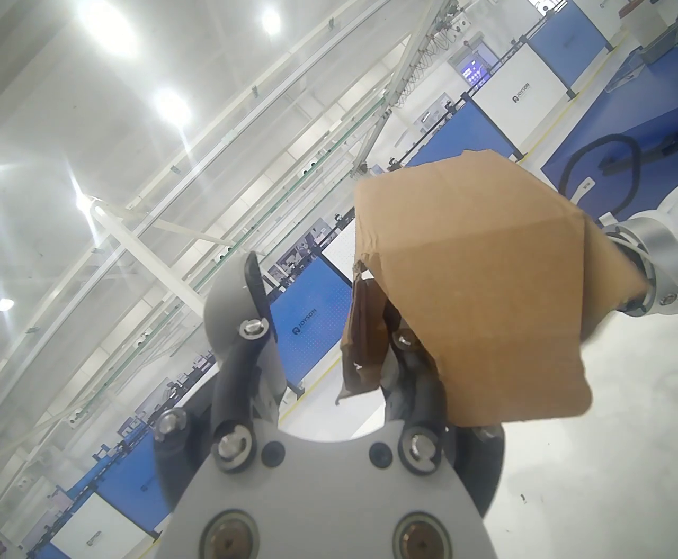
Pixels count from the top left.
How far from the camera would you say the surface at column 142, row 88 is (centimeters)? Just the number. 323.6
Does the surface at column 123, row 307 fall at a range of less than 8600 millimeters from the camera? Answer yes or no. yes
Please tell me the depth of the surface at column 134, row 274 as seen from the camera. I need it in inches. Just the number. 182.1
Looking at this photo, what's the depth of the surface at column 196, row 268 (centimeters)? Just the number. 545.9
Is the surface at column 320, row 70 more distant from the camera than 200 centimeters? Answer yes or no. yes
